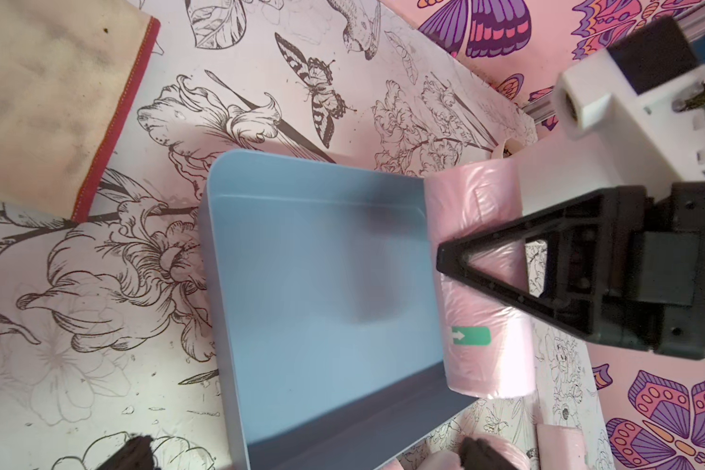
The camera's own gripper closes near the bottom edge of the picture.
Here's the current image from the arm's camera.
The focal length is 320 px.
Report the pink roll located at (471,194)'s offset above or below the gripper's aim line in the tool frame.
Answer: Approximately 0.049m up.
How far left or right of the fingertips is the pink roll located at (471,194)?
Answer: 0.083m to the right, roughly.
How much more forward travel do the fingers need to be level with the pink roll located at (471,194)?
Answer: The pink roll located at (471,194) is 0.103m ahead.
